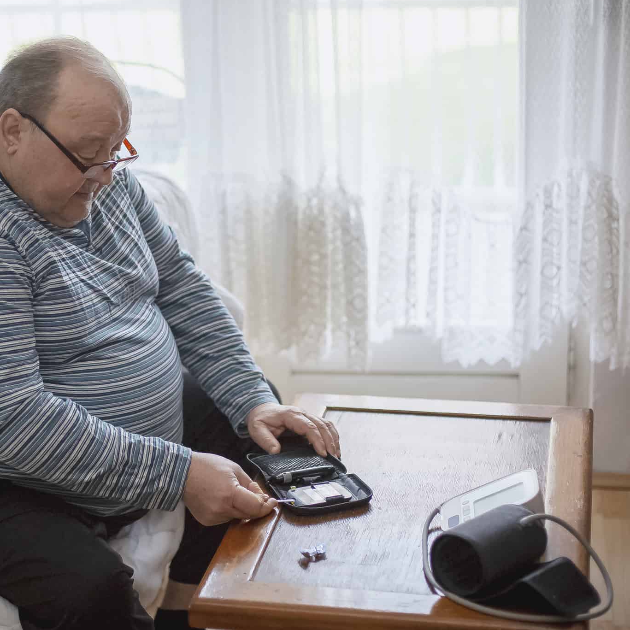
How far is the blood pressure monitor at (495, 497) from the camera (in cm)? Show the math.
Edges: (433, 524), (543, 504)
Real span ≈ 12.9 cm
Span in pixels = √((543 − 433)² + (524 − 504)²) = 112 px
Focal length ≈ 890 px
Distance from the camera = focal length × real span ÷ span in pixels = 890 × 12.9 ÷ 112 = 102.5 cm
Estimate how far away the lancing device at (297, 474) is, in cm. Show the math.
Edges: (267, 480), (335, 471)
Real span ≈ 8.9 cm
Span in pixels = √((335 − 267)² + (480 − 471)²) = 69 px
Distance from the camera = focal length × real span ÷ span in pixels = 890 × 8.9 ÷ 69 = 114.8 cm
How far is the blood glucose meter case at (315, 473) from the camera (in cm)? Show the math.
Edges: (282, 436), (362, 505)
Real span ≈ 13.7 cm
Span in pixels = √((362 − 282)² + (505 − 436)²) = 106 px
Distance from the camera = focal length × real span ÷ span in pixels = 890 × 13.7 ÷ 106 = 115.0 cm
